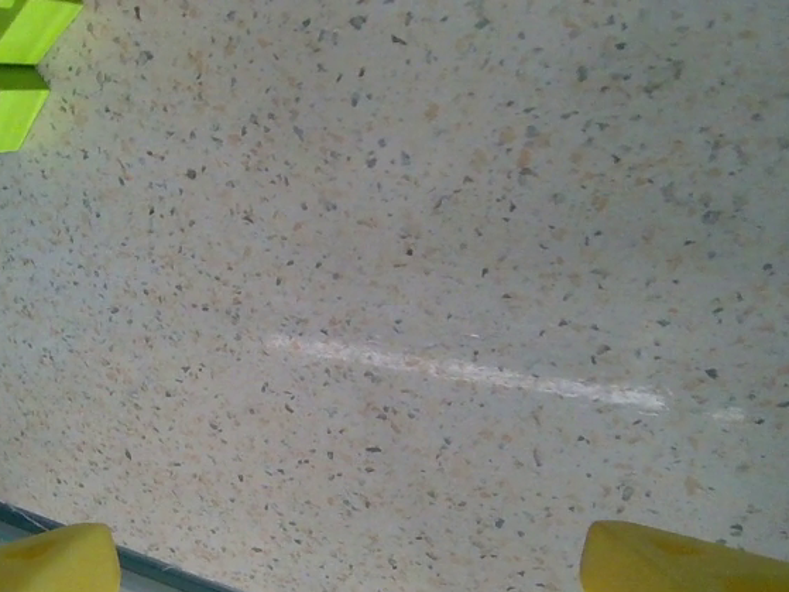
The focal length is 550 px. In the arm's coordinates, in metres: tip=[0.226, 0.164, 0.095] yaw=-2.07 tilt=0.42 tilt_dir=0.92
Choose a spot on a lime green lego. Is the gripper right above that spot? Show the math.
Lime green lego: pixel (9, 31)
Going straight down, the gripper lands at: (462, 357)
Offset right in the picture ≈ -0.136 m
Offset up in the picture ≈ 0.093 m
Picture right, in the arm's axes = (cos(yaw), sin(yaw)) = (cos(-2.07), sin(-2.07)) = (-0.479, -0.878)
Picture up, in the arm's axes = (-sin(yaw), cos(yaw)) = (0.878, -0.479)
Move = offset right * picture right + offset up * picture up = -0.136 * (-0.479, -0.878) + 0.093 * (0.878, -0.479) = (0.147, 0.075) m
New position = tip + move = (0.226, 0.164) + (0.147, 0.075) = (0.373, 0.239) m
Distance to move = sqrt(0.147^2 + 0.075^2) = 0.165 m
Lined up (within 0.02 m)? 0.165 >= 0.02, so no
